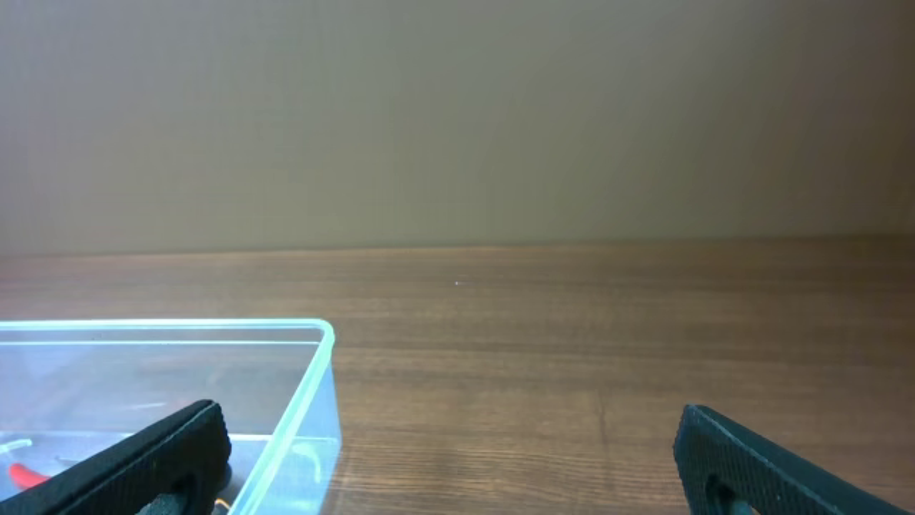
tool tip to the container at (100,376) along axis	7.7 inches
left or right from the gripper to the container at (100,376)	left
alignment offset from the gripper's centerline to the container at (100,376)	left: 10.3 inches, then down: 5.9 inches
